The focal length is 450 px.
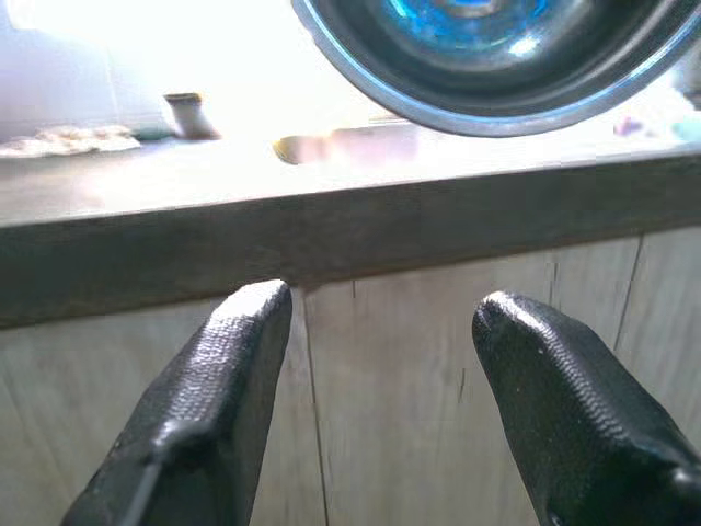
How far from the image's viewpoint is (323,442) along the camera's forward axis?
0.550 metres

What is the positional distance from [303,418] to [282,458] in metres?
0.066

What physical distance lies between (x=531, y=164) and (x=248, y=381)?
1.467 ft

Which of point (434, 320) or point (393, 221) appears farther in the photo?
point (434, 320)

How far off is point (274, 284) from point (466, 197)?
36.5cm

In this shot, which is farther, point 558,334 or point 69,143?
point 69,143

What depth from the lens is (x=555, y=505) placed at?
66mm

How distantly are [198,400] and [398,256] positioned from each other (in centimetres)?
38.7

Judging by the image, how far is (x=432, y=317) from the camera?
1.675ft

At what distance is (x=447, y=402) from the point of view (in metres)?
0.575

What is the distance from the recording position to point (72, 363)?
427 millimetres

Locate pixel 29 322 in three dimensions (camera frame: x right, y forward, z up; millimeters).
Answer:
(-292, 393, -53)

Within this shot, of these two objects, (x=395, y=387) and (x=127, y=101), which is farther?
(x=127, y=101)

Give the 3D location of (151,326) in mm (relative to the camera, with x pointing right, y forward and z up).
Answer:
(-199, 431, -61)

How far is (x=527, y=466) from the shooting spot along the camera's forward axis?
0.251 ft

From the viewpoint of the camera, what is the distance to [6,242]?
349 mm

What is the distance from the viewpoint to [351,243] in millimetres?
421
